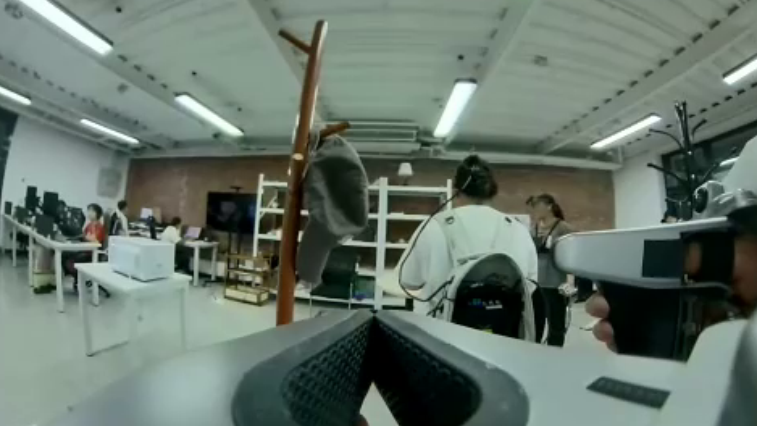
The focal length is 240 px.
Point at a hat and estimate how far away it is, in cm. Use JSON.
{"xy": [336, 199], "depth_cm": 41.7}
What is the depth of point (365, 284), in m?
3.16
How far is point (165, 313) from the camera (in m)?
2.15
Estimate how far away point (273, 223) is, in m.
3.74
